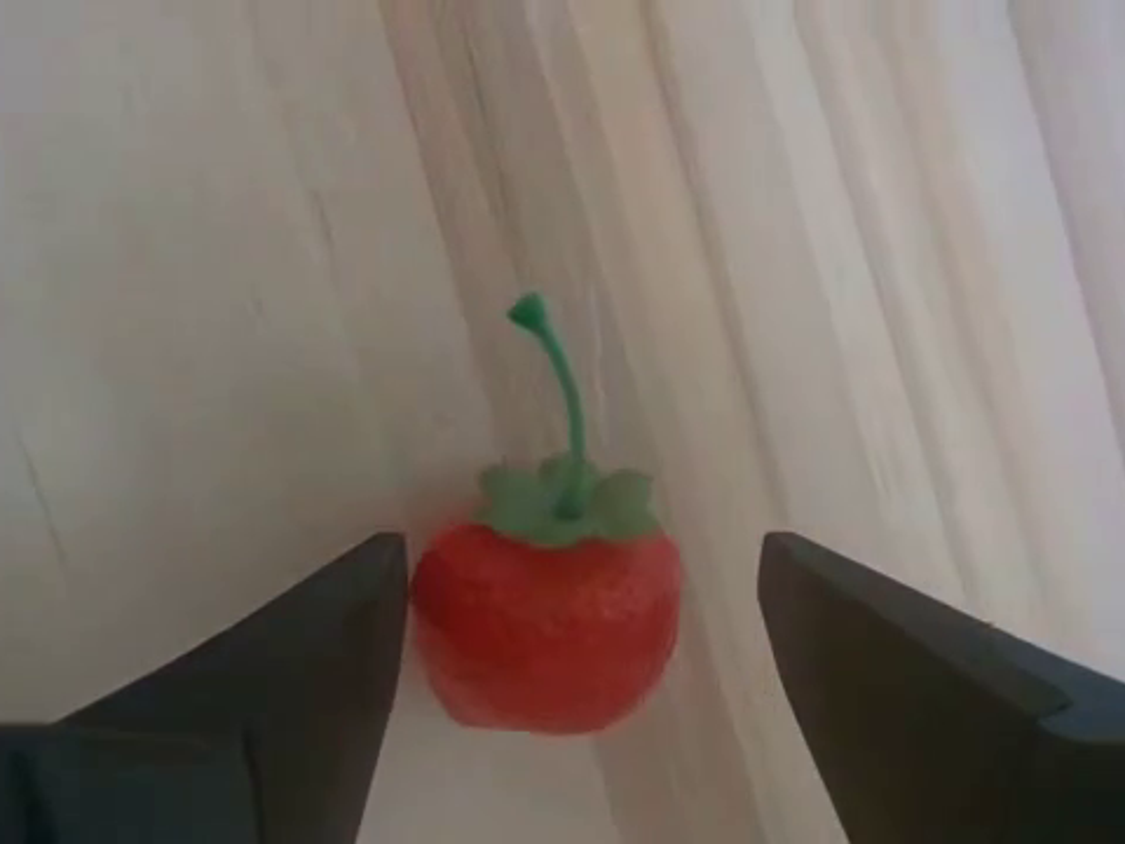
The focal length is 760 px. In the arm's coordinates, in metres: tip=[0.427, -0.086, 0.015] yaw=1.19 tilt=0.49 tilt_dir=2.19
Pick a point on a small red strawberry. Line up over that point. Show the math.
Small red strawberry: pixel (547, 582)
Going straight down, the gripper lands at: (580, 549)
Gap right in the image ≈ -0.007 m
Gap up in the image ≈ -0.005 m
Image right, in the arm's axes = (cos(yaw), sin(yaw)) = (cos(1.19), sin(1.19)) = (0.372, 0.928)
Image up, in the arm's axes = (-sin(yaw), cos(yaw)) = (-0.928, 0.372)
Move = gap right · image right + gap up · image up = -0.007 · (0.372, 0.928) + (-0.005) · (-0.928, 0.372) = (0.002, -0.008) m
New position = tip + move = (0.427, -0.086) + (0.002, -0.008) = (0.429, -0.094) m
Length of the move = √(0.002² + (-0.008)²) = 0.008 m
Already lined up (within 0.02 m)? 0.008 < 0.02, so yes
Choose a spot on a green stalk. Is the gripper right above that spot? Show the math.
Green stalk: pixel (526, 315)
Going straight down, the gripper lands at: (580, 549)
Gap right in the image ≈ -0.004 m
Gap up in the image ≈ 0.039 m
Image right, in the arm's axes = (cos(yaw), sin(yaw)) = (cos(1.19), sin(1.19)) = (0.372, 0.928)
Image up, in the arm's axes = (-sin(yaw), cos(yaw)) = (-0.928, 0.372)
Move = gap right · image right + gap up · image up = -0.004 · (0.372, 0.928) + 0.039 · (-0.928, 0.372) = (-0.038, 0.011) m
New position = tip + move = (0.427, -0.086) + (-0.038, 0.011) = (0.389, -0.075) m
Length of the move = √((-0.038)² + 0.011²) = 0.040 m
Lined up (within 0.02 m)? 0.040 ≥ 0.02, so no
